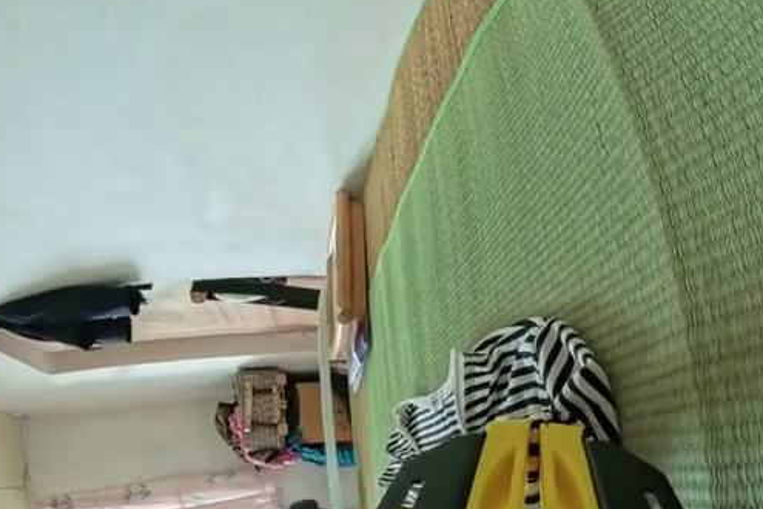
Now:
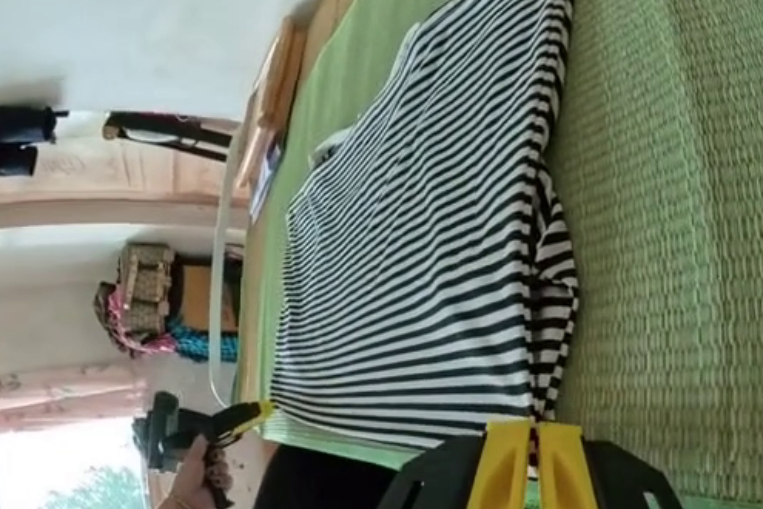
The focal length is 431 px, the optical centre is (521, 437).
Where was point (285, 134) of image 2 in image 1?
[368, 327]
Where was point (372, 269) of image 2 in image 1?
out of view
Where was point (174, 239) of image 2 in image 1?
[284, 363]
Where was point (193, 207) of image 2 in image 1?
[296, 334]
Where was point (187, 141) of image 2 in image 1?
[276, 299]
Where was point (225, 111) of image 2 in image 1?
[307, 267]
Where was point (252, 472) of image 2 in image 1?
out of view
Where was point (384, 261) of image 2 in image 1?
out of view
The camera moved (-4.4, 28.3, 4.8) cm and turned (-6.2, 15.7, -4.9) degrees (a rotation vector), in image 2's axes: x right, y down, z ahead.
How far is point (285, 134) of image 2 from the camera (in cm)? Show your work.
In image 1: (368, 327)
Lens distortion: too large to triangulate
Estimated depth ≈ 75.5 cm
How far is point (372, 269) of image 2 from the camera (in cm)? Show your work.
In image 1: out of view, so can't triangulate
Estimated depth ≈ 39.1 cm
